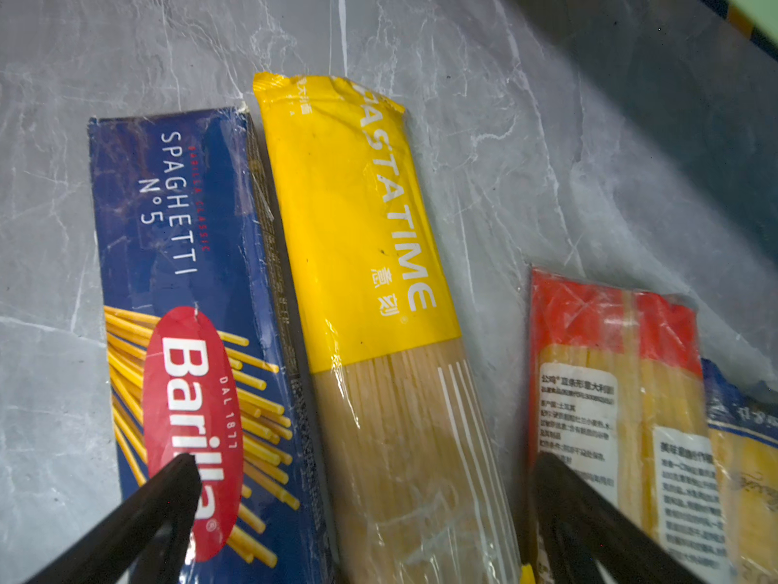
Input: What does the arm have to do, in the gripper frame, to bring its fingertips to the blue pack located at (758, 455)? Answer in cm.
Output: 19.1 centimeters to the right / 5.5 centimeters down / 4.3 centimeters forward
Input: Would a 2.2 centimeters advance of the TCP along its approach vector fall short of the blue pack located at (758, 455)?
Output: yes
